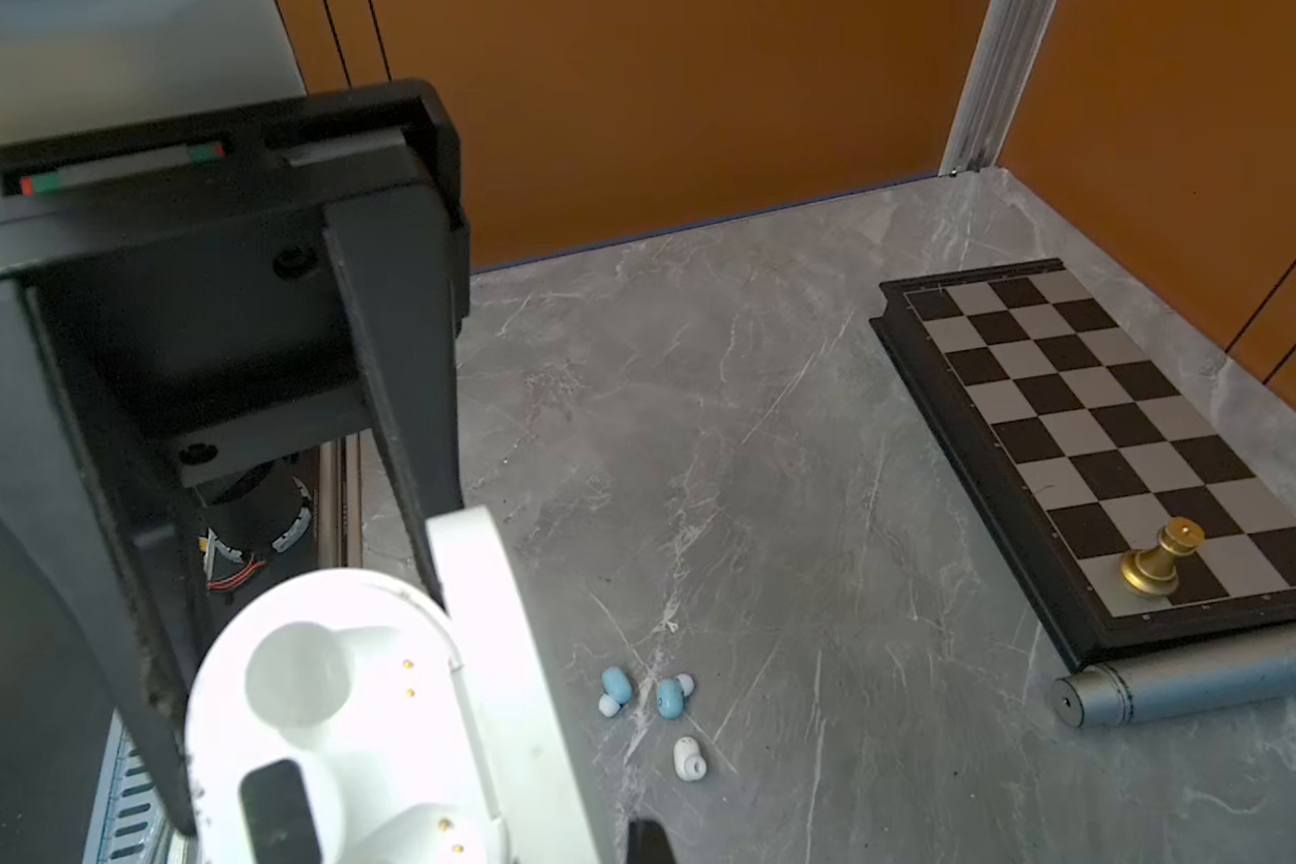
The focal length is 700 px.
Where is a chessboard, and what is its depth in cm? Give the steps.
Position in the image: (1085, 455)
Edges: (901, 280), (1219, 633)
Apparent size = √((1219 − 901)² + (633 − 280)²) = 475 px
Physical size ≈ 31.6 cm
Distance from the camera = focal length × physical size ÷ apparent size = 700 × 31.6 ÷ 475 = 46.6 cm
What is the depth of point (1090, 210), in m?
0.693
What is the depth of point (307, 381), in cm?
15.1
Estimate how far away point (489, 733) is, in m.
0.073
